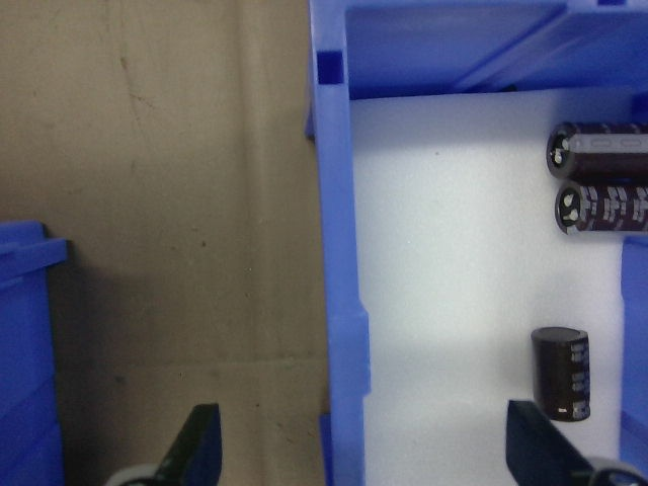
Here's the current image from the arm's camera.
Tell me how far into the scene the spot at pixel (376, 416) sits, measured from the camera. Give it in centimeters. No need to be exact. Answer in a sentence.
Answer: In camera coordinates, the spot at pixel (376, 416) has a depth of 30 cm.
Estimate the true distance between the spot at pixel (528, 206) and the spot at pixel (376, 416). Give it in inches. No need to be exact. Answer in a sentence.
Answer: A straight line from the spot at pixel (528, 206) to the spot at pixel (376, 416) would be 6 in long.
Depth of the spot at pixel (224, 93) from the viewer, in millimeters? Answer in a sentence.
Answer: From the viewpoint of this photo, the spot at pixel (224, 93) is 278 mm away.
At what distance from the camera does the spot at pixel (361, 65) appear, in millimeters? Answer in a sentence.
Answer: The distance between the lens and the spot at pixel (361, 65) is 212 mm.
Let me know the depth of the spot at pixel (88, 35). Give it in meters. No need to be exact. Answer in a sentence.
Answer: The distance from the camera to the spot at pixel (88, 35) is 0.27 m.
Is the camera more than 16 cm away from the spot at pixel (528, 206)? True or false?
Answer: True.
